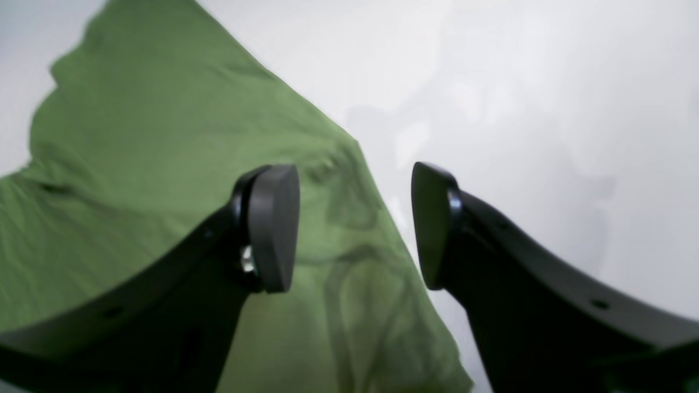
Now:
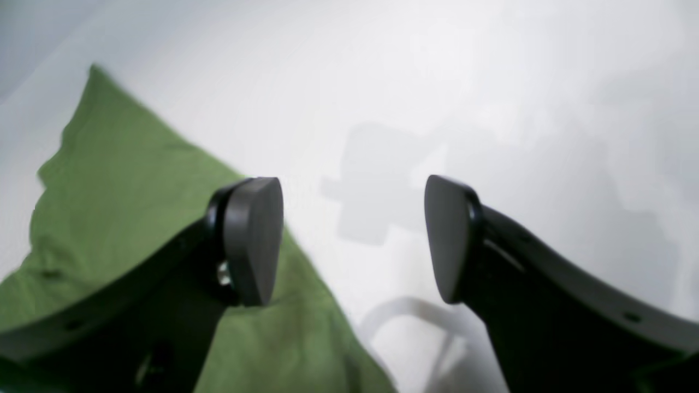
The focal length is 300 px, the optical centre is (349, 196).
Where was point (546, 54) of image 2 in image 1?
[651, 82]
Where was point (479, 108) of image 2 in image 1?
[576, 120]
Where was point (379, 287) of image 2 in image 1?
hidden
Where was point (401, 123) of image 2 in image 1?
[494, 118]
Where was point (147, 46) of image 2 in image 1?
out of view
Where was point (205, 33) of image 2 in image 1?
out of view
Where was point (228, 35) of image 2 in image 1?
out of view
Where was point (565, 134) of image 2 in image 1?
[650, 163]
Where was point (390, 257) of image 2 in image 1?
hidden
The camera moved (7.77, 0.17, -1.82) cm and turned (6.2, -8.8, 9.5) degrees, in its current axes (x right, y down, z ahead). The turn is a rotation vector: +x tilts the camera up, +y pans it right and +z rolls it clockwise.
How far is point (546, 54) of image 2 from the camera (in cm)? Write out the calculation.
In image 1: (651, 82)
Lens distortion: small
Corrected for the turn = (651, 82) rotated by (-6.2, 8.8, -9.5) degrees = (716, 43)
Parallax in x = 716 − 546 = 170 px
Pixels from centre = 716 − 349 = 367 px
Depth = (focal length × move right − pixels from centre × move ahead) ÷ parallax = (300 × 7.77 − 367 × (-1.82)) ÷ 170 = (2331 − (-667.94)) ÷ 170 = 2998.94 ÷ 170 = 17.6 cm
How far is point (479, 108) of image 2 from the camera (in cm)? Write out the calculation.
In image 1: (576, 120)
Lens distortion: small
Corrected for the turn = (576, 120) rotated by (-6.2, 8.8, -9.5) degrees = (634, 102)
Parallax in x = 634 − 479 = 155 px
Pixels from centre = 634 − 349 = 285 px
Depth = (focal length × move right − pixels from centre × move ahead) ÷ parallax = (300 × 7.77 − 285 × (-1.82)) ÷ 155 = (2331 − (-518.7)) ÷ 155 = 2849.7 ÷ 155 = 18.4 cm
